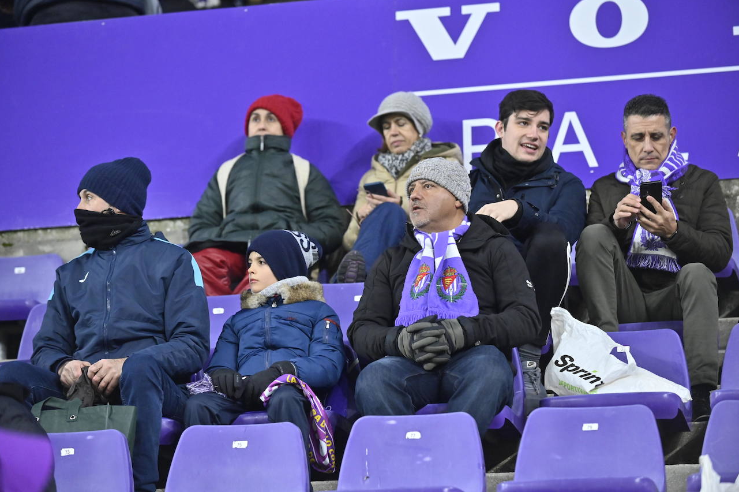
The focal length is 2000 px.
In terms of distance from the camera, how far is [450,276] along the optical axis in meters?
6.96

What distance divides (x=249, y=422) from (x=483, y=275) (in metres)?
0.97

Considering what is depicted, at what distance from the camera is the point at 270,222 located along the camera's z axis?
983 cm

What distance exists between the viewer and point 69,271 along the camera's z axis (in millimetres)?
7409

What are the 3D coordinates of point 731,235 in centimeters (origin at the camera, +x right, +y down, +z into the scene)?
(153, -5, 843)

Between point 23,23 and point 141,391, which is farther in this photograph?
point 23,23

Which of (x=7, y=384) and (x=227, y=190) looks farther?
(x=227, y=190)

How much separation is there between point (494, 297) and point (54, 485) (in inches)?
111

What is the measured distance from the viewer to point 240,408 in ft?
22.7

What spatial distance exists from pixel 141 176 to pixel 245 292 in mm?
601

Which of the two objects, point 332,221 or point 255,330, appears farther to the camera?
point 332,221

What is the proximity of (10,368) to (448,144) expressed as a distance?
3705mm

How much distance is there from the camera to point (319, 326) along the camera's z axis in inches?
291

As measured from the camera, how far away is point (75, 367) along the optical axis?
6.74m

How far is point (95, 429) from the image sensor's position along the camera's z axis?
6177 mm

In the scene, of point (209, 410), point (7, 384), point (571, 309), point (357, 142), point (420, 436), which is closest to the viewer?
point (7, 384)

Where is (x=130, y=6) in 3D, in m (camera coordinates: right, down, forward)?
(-1.39, -1.39, 11.61)

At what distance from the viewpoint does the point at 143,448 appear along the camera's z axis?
20.4ft

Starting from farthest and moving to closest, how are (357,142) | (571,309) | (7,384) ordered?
1. (357,142)
2. (571,309)
3. (7,384)

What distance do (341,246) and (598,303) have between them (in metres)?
2.59

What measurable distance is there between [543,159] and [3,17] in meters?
5.17

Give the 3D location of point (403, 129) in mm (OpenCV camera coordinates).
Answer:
(169, -577, 9906)

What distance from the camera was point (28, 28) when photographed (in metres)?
11.4
